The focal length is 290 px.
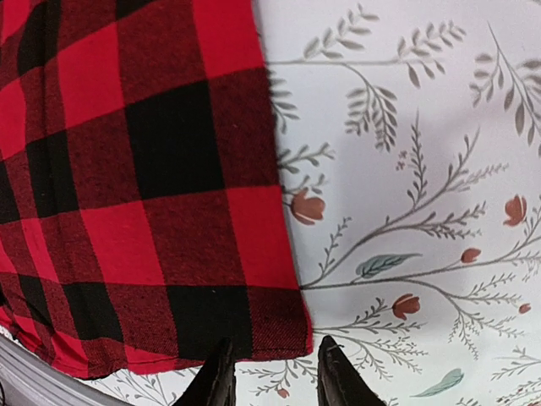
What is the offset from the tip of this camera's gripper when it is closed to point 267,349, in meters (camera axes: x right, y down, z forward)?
(-0.003, 0.013, 0.023)

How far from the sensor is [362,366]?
4.38 inches

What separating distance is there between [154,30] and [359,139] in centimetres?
8.8

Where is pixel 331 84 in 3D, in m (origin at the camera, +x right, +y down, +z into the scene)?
(0.019, -0.038, 0.087)

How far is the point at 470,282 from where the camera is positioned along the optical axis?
0.301ft

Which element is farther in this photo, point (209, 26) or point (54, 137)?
point (54, 137)

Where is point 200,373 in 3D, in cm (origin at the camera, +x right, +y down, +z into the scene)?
(-2.0, 4.8, 6.9)

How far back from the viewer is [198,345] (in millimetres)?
122

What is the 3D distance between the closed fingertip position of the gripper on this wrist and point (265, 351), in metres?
0.028

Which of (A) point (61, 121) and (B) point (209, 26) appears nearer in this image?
(B) point (209, 26)

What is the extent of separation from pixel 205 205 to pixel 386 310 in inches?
3.19

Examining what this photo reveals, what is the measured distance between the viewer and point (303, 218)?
0.329 feet

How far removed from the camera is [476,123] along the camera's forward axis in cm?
7.9

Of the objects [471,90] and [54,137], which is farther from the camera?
[54,137]

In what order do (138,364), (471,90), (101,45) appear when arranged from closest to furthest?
(471,90) < (101,45) < (138,364)

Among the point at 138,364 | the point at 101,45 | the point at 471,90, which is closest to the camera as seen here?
the point at 471,90

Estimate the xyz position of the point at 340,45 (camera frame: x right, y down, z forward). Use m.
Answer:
(0.022, -0.051, 0.083)

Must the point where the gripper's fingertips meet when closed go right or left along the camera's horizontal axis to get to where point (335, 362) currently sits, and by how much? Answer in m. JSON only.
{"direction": "right", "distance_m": 0.017}

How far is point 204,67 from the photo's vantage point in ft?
0.303

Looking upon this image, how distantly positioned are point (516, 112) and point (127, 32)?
0.153 meters

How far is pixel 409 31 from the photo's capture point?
7.7 cm

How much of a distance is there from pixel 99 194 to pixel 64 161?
0.094ft

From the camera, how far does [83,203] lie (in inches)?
4.58

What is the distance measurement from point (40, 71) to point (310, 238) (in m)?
0.157

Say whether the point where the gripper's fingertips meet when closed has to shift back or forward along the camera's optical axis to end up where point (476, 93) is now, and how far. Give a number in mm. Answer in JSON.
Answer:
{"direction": "back", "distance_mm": 17}

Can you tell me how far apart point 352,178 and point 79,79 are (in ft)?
0.407

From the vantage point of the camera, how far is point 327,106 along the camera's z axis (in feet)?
0.293
